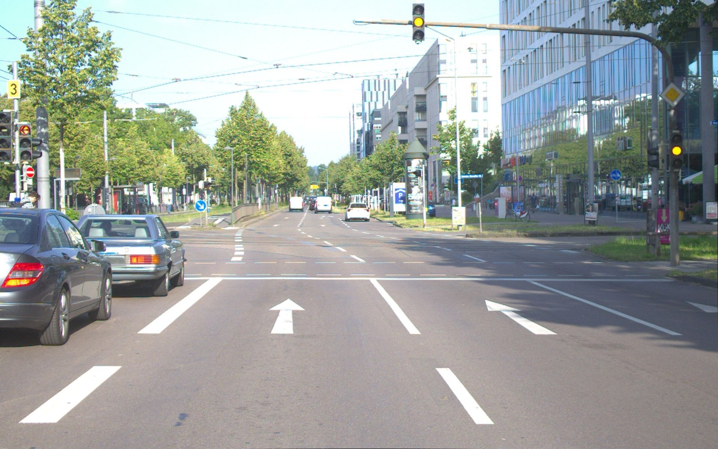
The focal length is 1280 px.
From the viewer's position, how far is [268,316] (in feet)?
55.1

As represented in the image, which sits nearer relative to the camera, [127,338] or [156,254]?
[127,338]

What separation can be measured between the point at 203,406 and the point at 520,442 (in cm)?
259

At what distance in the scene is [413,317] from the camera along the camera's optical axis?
16.8 metres

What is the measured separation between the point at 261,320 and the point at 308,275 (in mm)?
9260

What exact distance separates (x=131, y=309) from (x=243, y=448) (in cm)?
1013

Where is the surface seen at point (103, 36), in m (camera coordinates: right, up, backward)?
(-6.15, 4.41, -31.11)

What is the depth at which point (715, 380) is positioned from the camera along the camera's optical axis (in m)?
11.1

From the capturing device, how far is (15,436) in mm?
8394

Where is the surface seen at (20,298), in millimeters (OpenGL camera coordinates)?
(-3256, -750, -12420)

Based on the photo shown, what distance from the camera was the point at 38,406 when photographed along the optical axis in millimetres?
9347

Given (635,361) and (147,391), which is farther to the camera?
(635,361)

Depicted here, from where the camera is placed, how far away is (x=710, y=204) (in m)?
65.9

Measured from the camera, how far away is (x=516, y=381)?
11.0 metres

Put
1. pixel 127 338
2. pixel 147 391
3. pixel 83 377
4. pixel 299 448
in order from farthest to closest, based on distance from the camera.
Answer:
pixel 127 338
pixel 83 377
pixel 147 391
pixel 299 448

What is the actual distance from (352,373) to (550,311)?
7.03 m

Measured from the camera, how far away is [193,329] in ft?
49.6

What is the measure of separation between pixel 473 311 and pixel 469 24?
11796 millimetres

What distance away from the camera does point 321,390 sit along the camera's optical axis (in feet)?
34.2

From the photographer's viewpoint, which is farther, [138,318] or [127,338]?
[138,318]

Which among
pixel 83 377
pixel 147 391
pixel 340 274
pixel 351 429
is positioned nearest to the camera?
pixel 351 429

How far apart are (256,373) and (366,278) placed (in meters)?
13.4

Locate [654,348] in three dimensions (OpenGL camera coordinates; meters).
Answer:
(3.13, -1.35, -13.49)
